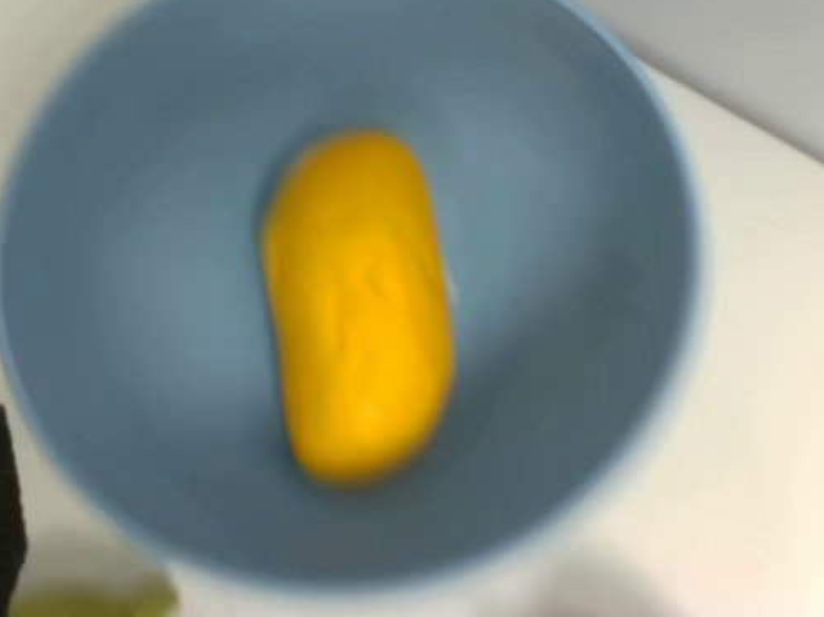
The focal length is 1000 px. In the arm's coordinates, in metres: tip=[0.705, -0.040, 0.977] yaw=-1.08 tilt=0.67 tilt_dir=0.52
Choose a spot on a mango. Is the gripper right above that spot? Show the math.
Mango: pixel (354, 274)
Spot straight below the gripper: (453, 499)
Offset right in the picture: about -0.030 m
Offset up in the picture: about 0.068 m
Picture right, in the arm's axes = (cos(yaw), sin(yaw)) = (cos(-1.08), sin(-1.08)) = (0.471, -0.882)
Picture up, in the arm's axes = (-sin(yaw), cos(yaw)) = (0.882, 0.471)
Move = offset right * picture right + offset up * picture up = -0.030 * (0.471, -0.882) + 0.068 * (0.882, 0.471) = (0.046, 0.058) m
Target = tip + move = (0.705, -0.040) + (0.046, 0.058) = (0.751, 0.018) m
Distance to move = sqrt(0.046^2 + 0.058^2) = 0.074 m
Lined up (within 0.02 m)? 0.074 >= 0.02, so no
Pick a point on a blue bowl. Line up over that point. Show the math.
Blue bowl: pixel (132, 326)
Spot straight below the gripper: (453, 499)
Offset right in the picture: about -0.104 m
Offset up in the picture: about 0.057 m
Picture right, in the arm's axes = (cos(yaw), sin(yaw)) = (cos(-1.08), sin(-1.08)) = (0.471, -0.882)
Picture up, in the arm's axes = (-sin(yaw), cos(yaw)) = (0.882, 0.471)
Move = offset right * picture right + offset up * picture up = -0.104 * (0.471, -0.882) + 0.057 * (0.882, 0.471) = (0.001, 0.119) m
Target = tip + move = (0.705, -0.040) + (0.001, 0.119) = (0.706, 0.079) m
Distance to move = sqrt(0.001^2 + 0.119^2) = 0.119 m
Lined up already (within 0.02 m)? 0.119 >= 0.02, so no
